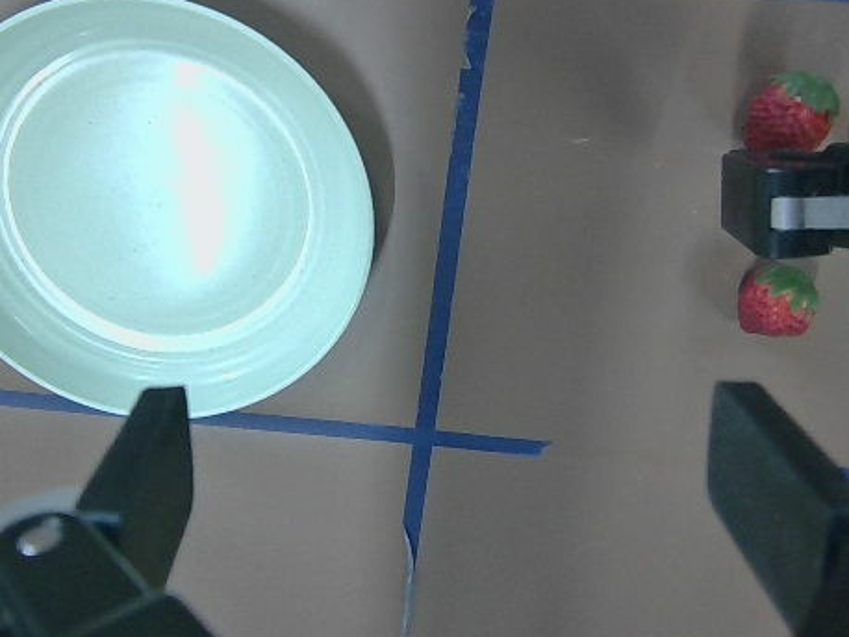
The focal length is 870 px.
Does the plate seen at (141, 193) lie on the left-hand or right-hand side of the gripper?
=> Left.
